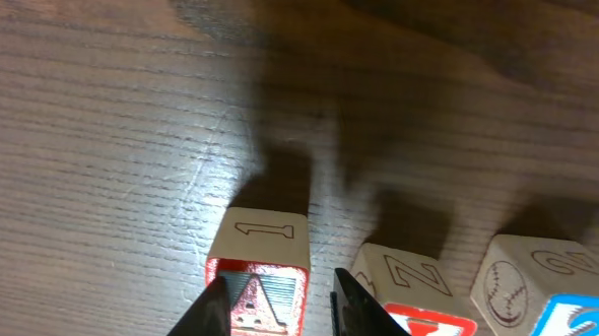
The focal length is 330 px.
whats the distance to the cube @ x=399, y=274 from the gripper fingers
(Unit: meters) Roughly is fine. Leave out the unit. 0.04
how about the block @ x=259, y=254, up or down from the gripper's centerline in the gripper cam? up
